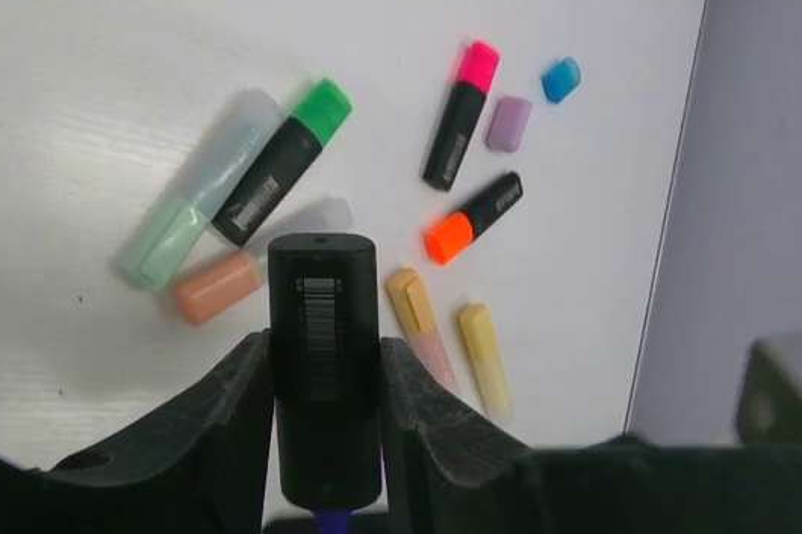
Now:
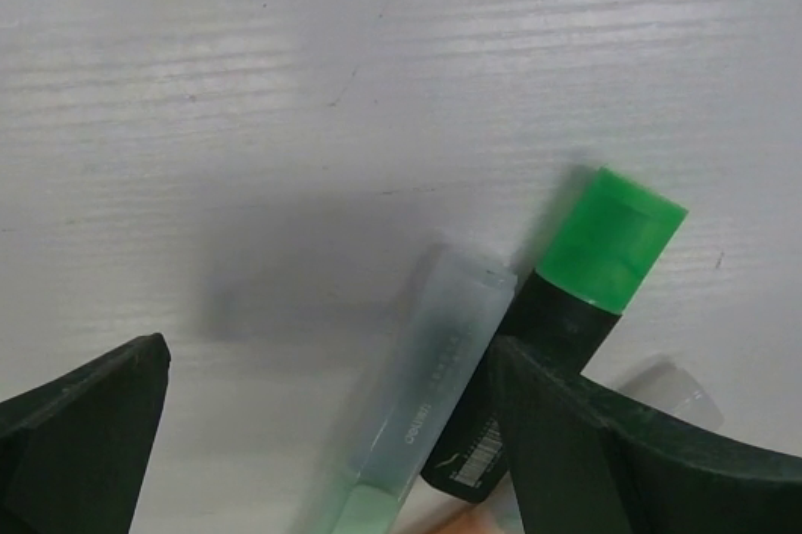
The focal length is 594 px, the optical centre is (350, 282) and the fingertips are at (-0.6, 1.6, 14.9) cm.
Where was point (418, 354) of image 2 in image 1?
[234, 136]
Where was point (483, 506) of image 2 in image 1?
[246, 247]
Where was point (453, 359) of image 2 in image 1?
[251, 142]
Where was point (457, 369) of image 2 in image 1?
[252, 149]
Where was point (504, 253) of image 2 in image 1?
[278, 102]
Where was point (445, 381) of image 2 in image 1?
[245, 153]
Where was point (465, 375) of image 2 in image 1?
[255, 153]
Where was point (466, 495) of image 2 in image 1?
[237, 238]
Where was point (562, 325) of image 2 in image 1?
[301, 142]
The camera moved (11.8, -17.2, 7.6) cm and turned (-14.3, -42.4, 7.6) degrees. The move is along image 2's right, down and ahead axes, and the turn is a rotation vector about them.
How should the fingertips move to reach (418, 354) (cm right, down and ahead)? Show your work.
Match in image 1: (234, 136)
Lens distortion: small
Corrected for the turn = (234, 136) rotated by (14.3, 42.4, -7.6) degrees = (688, -90)
Shift in y = -90 - 354 = -444 px
Pixels from centre = -90 - 282 = -372 px
Depth = (focal length * move down - pixels from centre * move ahead) / shift = (594 * (-17.2) - (-372) * 7.6) / (-444) = (-10216.8 - (-2827.2)) / (-444) = -7389.6 / (-444) = 16.6 cm
Right of the camera = (x - centre x) * depth / focal length = (418 - 350) * 16.6 / 594 = 1.9 cm
Down from the camera = (y - centre y) * depth / focal length = (354 - 282) * 16.6 / 594 = 2.0 cm
Offset = (right, down, depth) - fingertips = (1.9, 2.0, 16.6) - (-0.6, 1.6, 14.9) = (2.5, 0.4, 1.7) cm
Would the fingertips close on that exact spot? maybe
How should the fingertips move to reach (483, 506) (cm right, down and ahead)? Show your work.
Match in image 1: (246, 247)
Lens distortion: small
Corrected for the turn = (246, 247) rotated by (14.3, 42.4, -7.6) degrees = (719, 49)
Shift in y = 49 - 506 = -457 px
Pixels from centre = 49 - 282 = -233 px
Depth = (focal length * move down - pixels from centre * move ahead) / shift = (594 * (-17.2) - (-233) * 7.6) / (-457) = (-10216.8 - (-1770.8)) / (-457) = -8446 / (-457) = 18.5 cm
Right of the camera = (x - centre x) * depth / focal length = (483 - 350) * 18.5 / 594 = 4.1 cm
Down from the camera = (y - centre y) * depth / focal length = (506 - 282) * 18.5 / 594 = 7.0 cm
Offset = (right, down, depth) - fingertips = (4.1, 7.0, 18.5) - (-0.6, 1.6, 14.9) = (4.7, 5.4, 3.6) cm
Would the fingertips close on that exact spot? no
